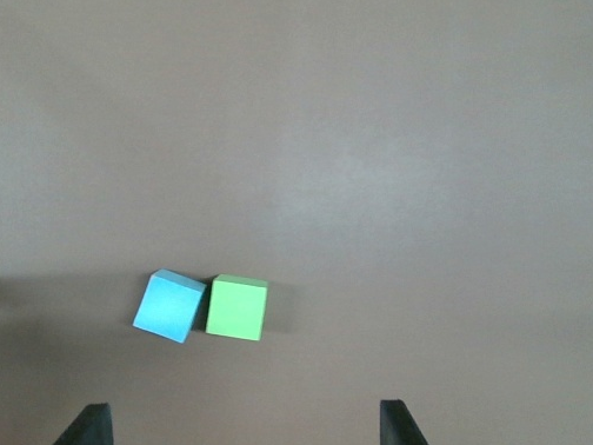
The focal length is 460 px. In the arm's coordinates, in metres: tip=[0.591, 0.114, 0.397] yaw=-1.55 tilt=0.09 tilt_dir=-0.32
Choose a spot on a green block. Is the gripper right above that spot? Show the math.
Green block: pixel (240, 298)
Where the gripper would land: (256, 282)
Gap right in the picture: about -0.018 m
Gap up in the picture: about -0.015 m
Picture right, in the arm's axes = (cos(yaw), sin(yaw)) = (cos(-1.55), sin(-1.55)) = (0.021, -1.000)
Picture up, in the arm's axes = (-sin(yaw), cos(yaw)) = (1.000, 0.021)
Move = gap right * picture right + gap up * picture up = -0.018 * (0.021, -1.000) + (-0.015) * (1.000, 0.021) = (-0.015, 0.018) m
Goal = tip + move = (0.591, 0.114) + (-0.015, 0.018) = (0.576, 0.132) m
Distance to move = sqrt((-0.015)^2 + 0.018^2) = 0.023 m
Lined up (within 0.02 m)? 0.023 >= 0.02, so no
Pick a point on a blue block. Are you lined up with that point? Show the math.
Blue block: pixel (170, 305)
Where the gripper would land: (256, 282)
Gap right in the picture: about -0.096 m
Gap up in the picture: about -0.021 m
Picture right, in the arm's axes = (cos(yaw), sin(yaw)) = (cos(-1.55), sin(-1.55)) = (0.021, -1.000)
Picture up, in the arm's axes = (-sin(yaw), cos(yaw)) = (1.000, 0.021)
Move = gap right * picture right + gap up * picture up = -0.096 * (0.021, -1.000) + (-0.021) * (1.000, 0.021) = (-0.023, 0.096) m
Goal = tip + move = (0.591, 0.114) + (-0.023, 0.096) = (0.568, 0.210) m
Distance to move = sqrt((-0.023)^2 + 0.096^2) = 0.099 m
Lined up (within 0.02 m)? 0.099 >= 0.02, so no
